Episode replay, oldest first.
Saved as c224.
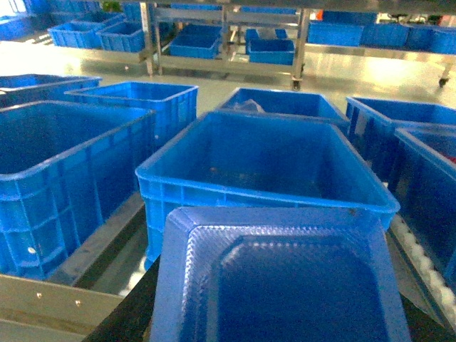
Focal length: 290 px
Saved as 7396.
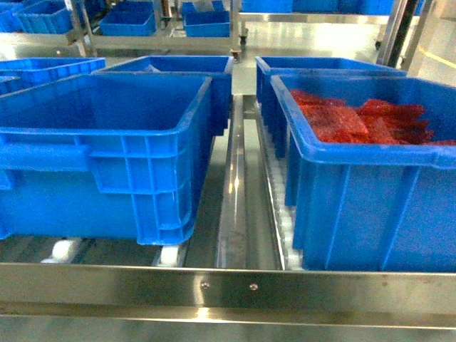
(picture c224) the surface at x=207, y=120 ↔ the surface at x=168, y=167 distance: 28.6 centimeters
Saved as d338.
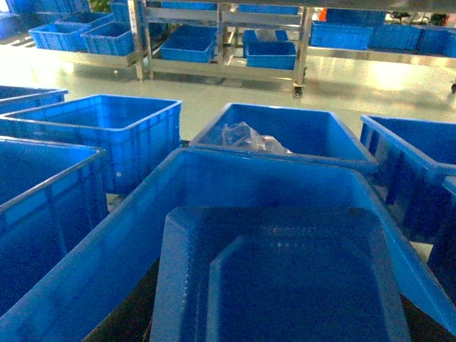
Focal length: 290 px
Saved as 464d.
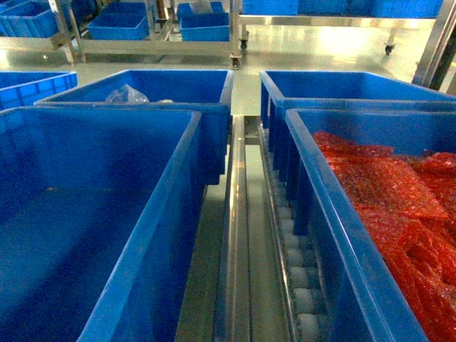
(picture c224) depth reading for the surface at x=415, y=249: 53.7 centimeters
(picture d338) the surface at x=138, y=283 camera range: 7.4 centimeters
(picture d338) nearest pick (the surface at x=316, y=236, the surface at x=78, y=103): The surface at x=316, y=236
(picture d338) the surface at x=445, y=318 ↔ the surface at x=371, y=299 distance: 22.4 centimeters
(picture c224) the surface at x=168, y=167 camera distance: 44.9 centimeters
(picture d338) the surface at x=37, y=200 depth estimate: 36.2 centimeters
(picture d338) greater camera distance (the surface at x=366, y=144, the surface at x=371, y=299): The surface at x=366, y=144
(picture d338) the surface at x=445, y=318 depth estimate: 22.1 centimeters
